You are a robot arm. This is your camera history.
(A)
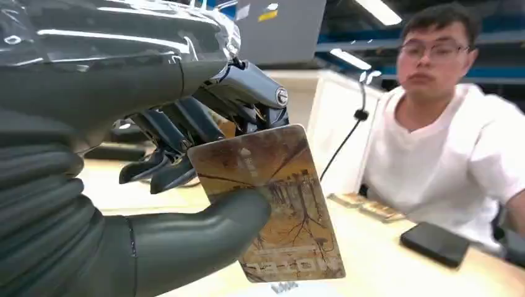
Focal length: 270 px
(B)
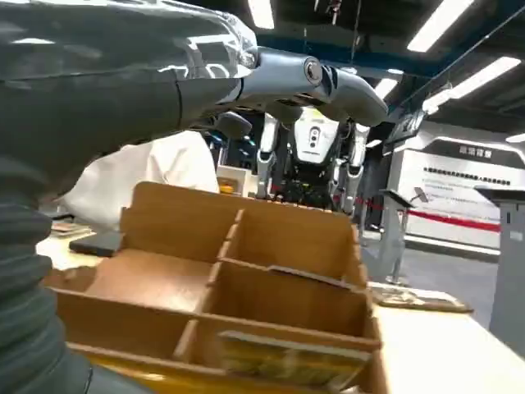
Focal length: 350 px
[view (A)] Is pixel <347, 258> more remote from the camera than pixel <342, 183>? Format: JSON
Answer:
{"value": false}
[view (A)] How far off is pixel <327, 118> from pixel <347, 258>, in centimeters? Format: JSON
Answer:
{"value_cm": 27.2}
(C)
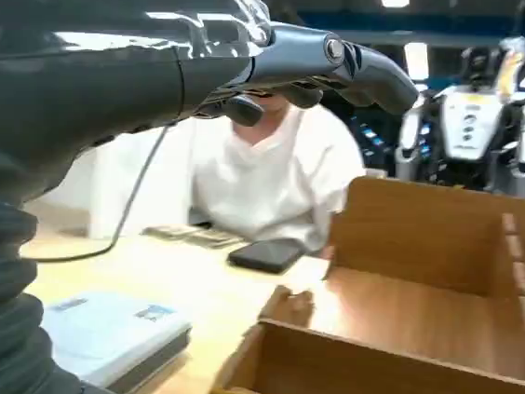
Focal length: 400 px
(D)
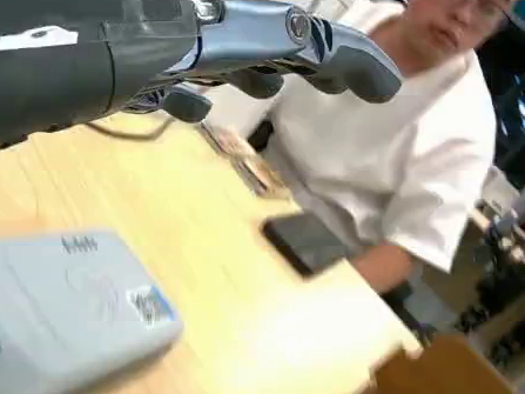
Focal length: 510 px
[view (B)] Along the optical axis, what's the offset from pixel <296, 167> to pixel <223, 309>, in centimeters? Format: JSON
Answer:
{"value_cm": -196.4}
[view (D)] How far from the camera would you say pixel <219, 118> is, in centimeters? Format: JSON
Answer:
{"value_cm": 67.4}
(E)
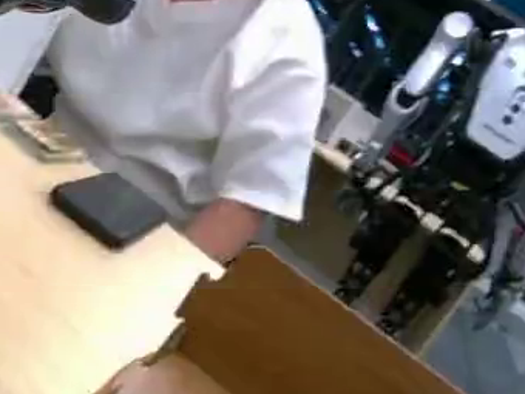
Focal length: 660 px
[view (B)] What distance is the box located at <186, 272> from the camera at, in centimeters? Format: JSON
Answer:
{"value_cm": 29.7}
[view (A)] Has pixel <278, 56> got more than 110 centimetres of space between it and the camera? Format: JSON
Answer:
{"value": false}
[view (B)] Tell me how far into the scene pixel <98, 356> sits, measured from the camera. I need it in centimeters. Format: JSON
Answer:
{"value_cm": 16.3}
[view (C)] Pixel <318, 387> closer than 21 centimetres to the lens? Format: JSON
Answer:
{"value": true}
